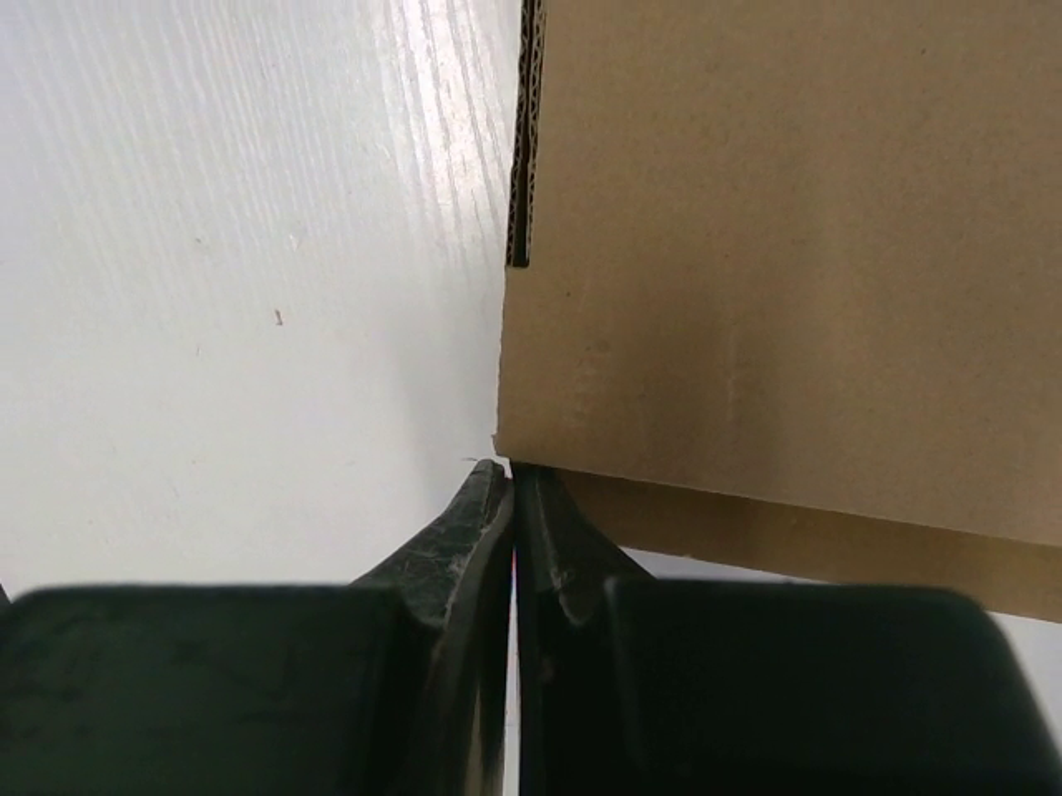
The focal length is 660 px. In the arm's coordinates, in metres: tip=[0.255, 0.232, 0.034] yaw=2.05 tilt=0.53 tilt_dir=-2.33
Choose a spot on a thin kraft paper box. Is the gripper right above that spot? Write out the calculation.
Thin kraft paper box: pixel (784, 327)
Going straight down, the gripper lands at: (536, 431)
Gap right in the picture ≈ 0.052 m
Gap up in the picture ≈ 0.039 m
Picture right, in the arm's axes = (cos(yaw), sin(yaw)) = (cos(2.05), sin(2.05)) = (-0.461, 0.887)
Picture up, in the arm's axes = (-sin(yaw), cos(yaw)) = (-0.887, -0.461)
Move = gap right * picture right + gap up * picture up = 0.052 * (-0.461, 0.887) + 0.039 * (-0.887, -0.461) = (-0.059, 0.028) m
Target = tip + move = (0.255, 0.232) + (-0.059, 0.028) = (0.196, 0.260) m
Distance to move = sqrt((-0.059)^2 + 0.028^2) = 0.065 m
Lined up (within 0.02 m)? 0.065 >= 0.02, so no
